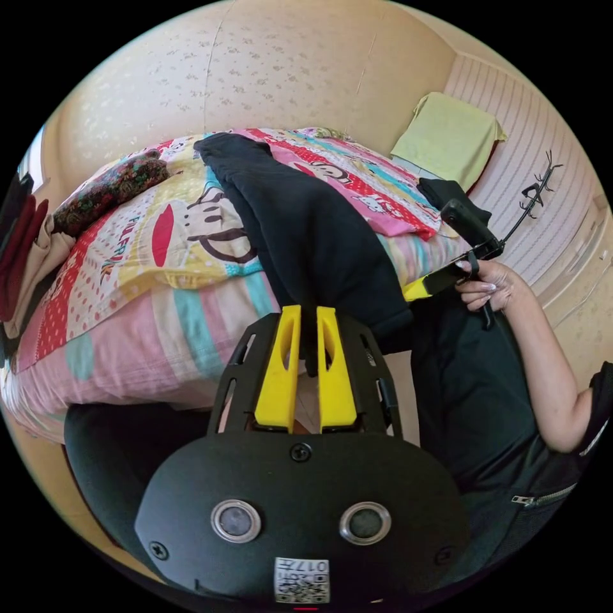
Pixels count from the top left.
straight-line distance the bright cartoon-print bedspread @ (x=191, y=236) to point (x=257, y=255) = 9 centimetres
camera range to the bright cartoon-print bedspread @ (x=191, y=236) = 19 centimetres
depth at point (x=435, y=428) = 23 centimetres
